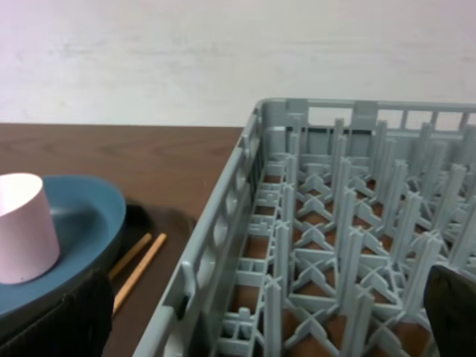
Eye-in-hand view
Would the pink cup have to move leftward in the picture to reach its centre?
No
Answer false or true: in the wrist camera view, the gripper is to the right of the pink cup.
True
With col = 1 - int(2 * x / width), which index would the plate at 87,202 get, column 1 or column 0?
Column 1
